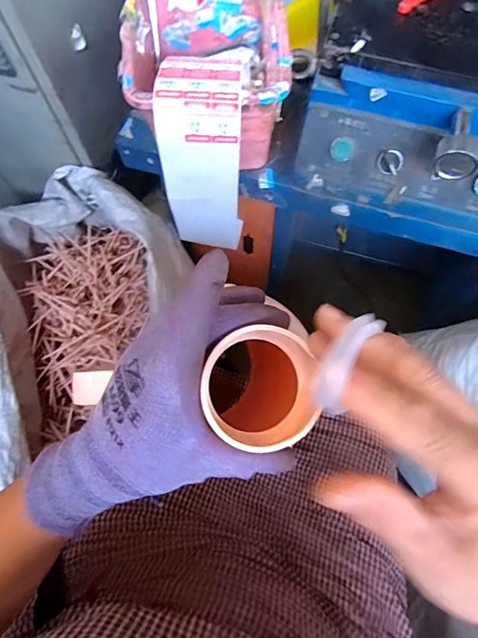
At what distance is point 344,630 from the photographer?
0.41 meters

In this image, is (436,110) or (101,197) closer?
(436,110)

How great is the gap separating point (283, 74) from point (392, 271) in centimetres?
64.8

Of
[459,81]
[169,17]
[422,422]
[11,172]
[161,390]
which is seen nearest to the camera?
[422,422]

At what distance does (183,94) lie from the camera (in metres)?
0.42

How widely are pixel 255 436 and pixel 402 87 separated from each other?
0.40 metres

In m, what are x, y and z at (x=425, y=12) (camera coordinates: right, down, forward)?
(0.201, -0.330, 0.429)

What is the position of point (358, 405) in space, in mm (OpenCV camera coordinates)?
(44, 32, 154)

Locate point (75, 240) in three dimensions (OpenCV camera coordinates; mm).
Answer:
(-323, -156, 838)

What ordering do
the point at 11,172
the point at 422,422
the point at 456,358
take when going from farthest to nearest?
1. the point at 11,172
2. the point at 456,358
3. the point at 422,422

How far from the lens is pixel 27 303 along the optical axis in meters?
0.80

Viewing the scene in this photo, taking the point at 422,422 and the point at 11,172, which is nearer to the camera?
the point at 422,422

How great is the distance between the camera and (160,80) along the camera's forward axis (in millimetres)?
420

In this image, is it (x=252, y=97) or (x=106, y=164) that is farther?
(x=106, y=164)

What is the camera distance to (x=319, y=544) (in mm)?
472

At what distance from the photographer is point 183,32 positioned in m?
0.54

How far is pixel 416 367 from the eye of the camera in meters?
0.18

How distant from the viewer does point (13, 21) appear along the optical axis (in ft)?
1.55

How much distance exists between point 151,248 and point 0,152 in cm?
31.1

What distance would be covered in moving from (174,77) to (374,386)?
1.354 feet

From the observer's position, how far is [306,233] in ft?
3.15

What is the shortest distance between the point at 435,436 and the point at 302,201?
0.83 m

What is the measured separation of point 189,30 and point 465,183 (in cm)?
40.3
